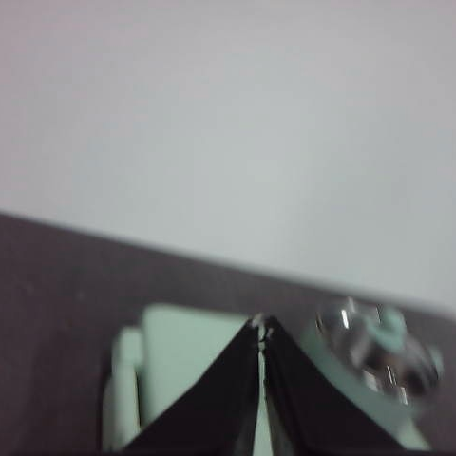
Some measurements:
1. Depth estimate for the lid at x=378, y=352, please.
499 mm
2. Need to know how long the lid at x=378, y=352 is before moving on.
142 mm
